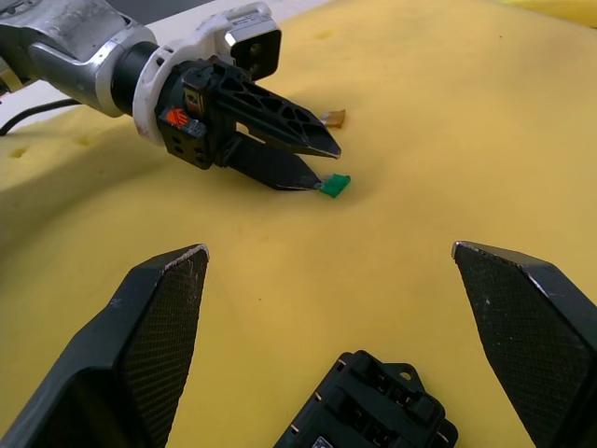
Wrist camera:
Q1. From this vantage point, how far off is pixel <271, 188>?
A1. 9.7 inches

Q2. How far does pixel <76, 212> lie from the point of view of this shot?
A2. 10.1 inches

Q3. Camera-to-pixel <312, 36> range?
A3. 15.9 inches

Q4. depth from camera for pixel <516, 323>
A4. 3.0 inches

